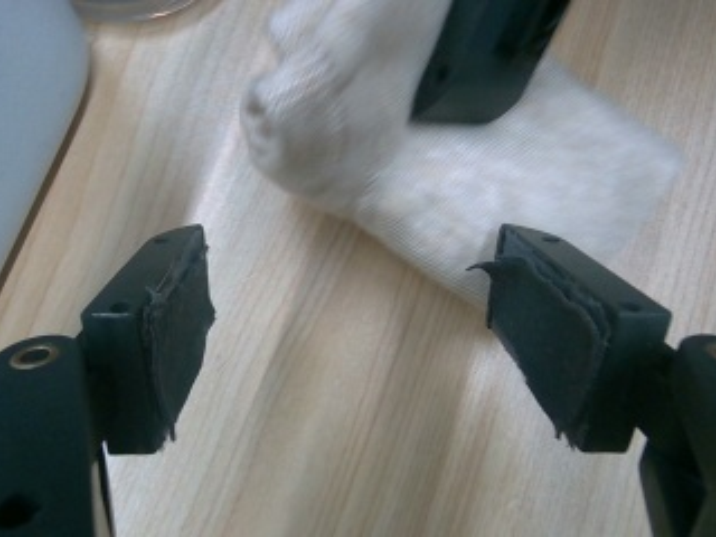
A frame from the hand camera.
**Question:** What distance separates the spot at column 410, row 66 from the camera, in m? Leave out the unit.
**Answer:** 0.096

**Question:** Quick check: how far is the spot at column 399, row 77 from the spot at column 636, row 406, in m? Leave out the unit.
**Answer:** 0.070

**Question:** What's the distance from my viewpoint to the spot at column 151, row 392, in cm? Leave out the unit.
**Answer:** 6.8

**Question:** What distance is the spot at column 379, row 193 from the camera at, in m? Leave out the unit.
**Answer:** 0.107

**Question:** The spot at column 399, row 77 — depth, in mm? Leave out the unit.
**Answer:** 96

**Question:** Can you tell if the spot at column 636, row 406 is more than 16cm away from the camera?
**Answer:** no

